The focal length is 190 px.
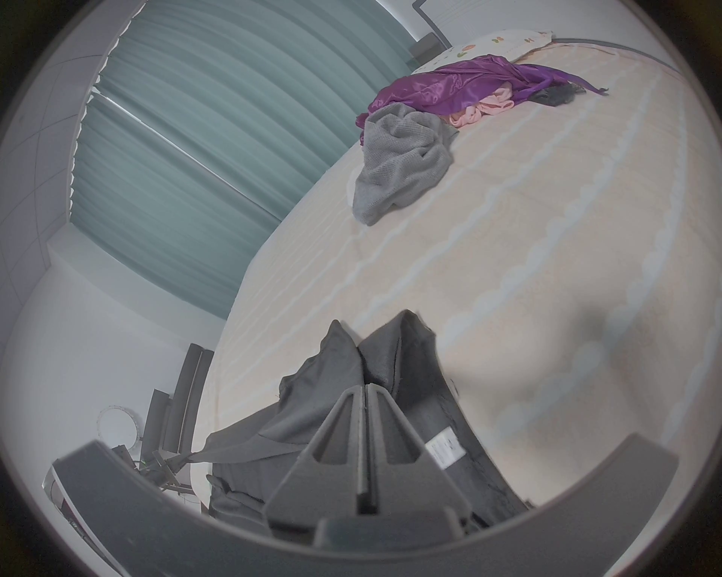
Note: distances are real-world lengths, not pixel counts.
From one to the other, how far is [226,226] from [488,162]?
1.916m

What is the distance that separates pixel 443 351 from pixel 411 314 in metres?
0.043

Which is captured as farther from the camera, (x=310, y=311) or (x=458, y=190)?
(x=310, y=311)

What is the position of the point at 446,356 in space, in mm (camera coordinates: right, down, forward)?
(65, 51, 135)

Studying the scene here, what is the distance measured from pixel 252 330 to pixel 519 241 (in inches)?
22.90

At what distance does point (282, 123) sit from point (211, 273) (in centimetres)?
164.3

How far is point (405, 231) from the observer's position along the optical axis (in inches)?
9.32

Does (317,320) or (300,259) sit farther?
(300,259)

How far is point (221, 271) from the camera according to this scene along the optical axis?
71.08 inches

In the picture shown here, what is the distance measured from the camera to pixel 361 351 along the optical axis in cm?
17.3

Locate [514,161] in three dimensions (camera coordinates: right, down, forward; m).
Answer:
(0.178, -0.147, 0.162)

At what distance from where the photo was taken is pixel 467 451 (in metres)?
0.089

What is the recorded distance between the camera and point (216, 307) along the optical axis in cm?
214.9

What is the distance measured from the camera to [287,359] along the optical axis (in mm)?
291

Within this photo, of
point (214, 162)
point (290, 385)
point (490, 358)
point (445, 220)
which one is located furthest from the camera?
point (214, 162)

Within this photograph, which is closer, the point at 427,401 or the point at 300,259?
the point at 427,401

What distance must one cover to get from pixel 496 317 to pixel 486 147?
0.247 metres

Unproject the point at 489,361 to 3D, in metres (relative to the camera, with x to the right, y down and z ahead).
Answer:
(0.087, 0.049, 0.113)

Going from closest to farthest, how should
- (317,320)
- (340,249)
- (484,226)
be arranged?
(484,226) < (317,320) < (340,249)

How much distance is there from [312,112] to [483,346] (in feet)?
5.230

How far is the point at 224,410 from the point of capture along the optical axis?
0.398 metres

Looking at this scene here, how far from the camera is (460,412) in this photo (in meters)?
0.106

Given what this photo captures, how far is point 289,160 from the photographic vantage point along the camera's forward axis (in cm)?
122.0
